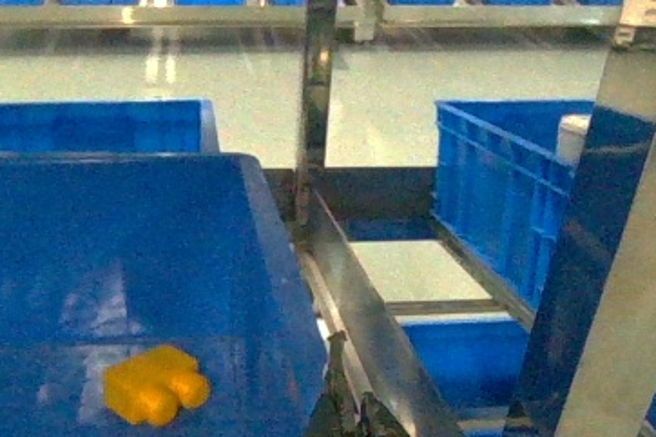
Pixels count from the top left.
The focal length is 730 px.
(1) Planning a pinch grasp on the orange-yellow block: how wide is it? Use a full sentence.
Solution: The breadth of the orange-yellow block is about 7.3cm.
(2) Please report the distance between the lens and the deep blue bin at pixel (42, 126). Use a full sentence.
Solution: The deep blue bin at pixel (42, 126) lies at roughly 100.7cm from the camera.
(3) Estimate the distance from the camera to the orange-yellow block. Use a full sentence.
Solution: Seen from the camera, the orange-yellow block lies at a depth of 54.6cm.
